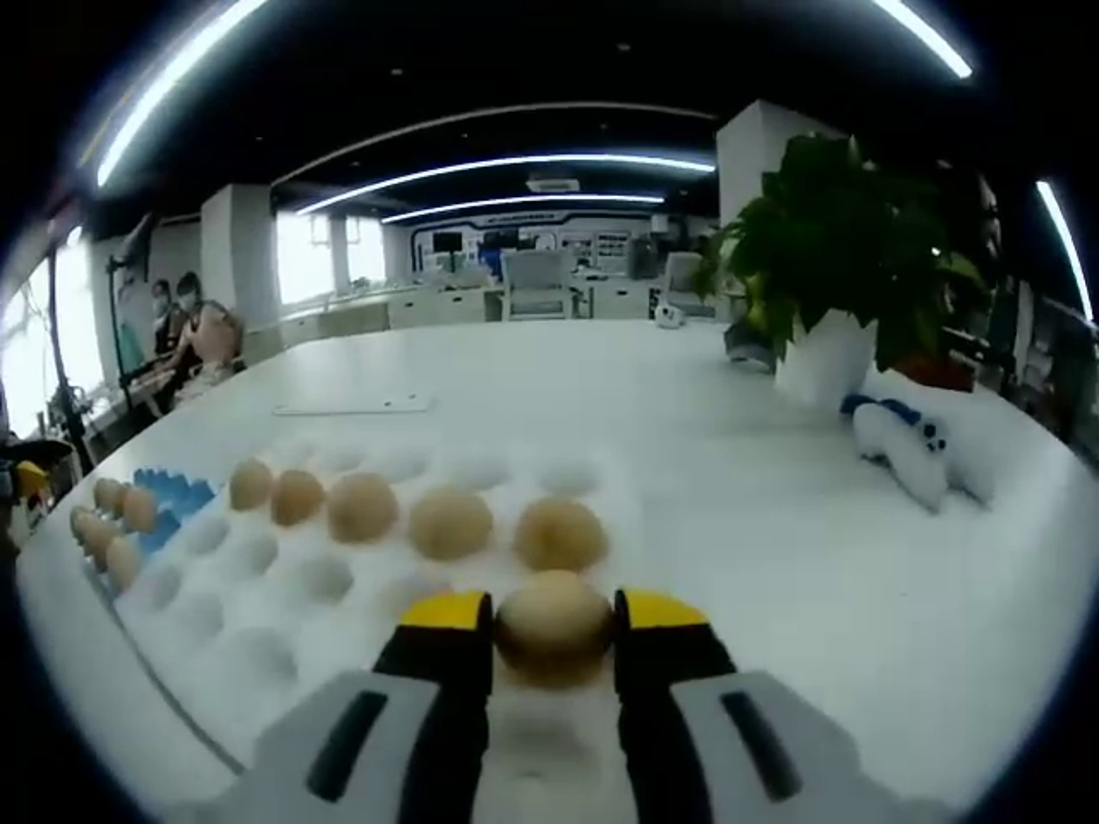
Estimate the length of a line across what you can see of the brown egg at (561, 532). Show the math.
True span ≈ 3.7 cm
Edge pixels: (518, 531), (605, 535)
Span in the image = sqrt((605 - 518)^2 + (535 - 531)^2) = 87 px
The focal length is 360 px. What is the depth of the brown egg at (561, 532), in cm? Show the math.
Depth = focal length * true span / span in the image = 360 * 3.7 / 87 = 15.3 cm
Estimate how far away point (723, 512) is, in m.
0.210
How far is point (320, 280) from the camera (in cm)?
460.8
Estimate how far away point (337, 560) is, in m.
0.141
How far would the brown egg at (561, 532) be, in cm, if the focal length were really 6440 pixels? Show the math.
Depth = focal length * true span / span in the image = 6440 * 3.7 / 87 = 273.9 cm
